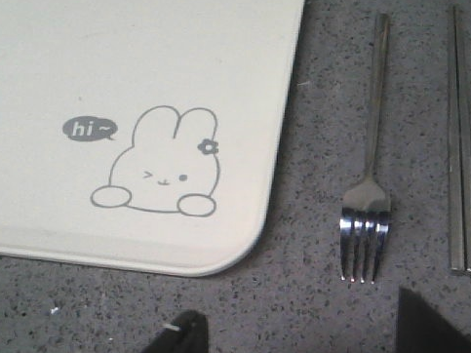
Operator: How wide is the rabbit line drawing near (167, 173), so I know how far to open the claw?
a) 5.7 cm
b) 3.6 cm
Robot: a) 5.7 cm
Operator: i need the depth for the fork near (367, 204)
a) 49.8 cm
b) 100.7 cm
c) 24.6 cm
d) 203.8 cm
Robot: c) 24.6 cm
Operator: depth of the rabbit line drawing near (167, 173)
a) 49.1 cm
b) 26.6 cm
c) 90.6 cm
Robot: b) 26.6 cm
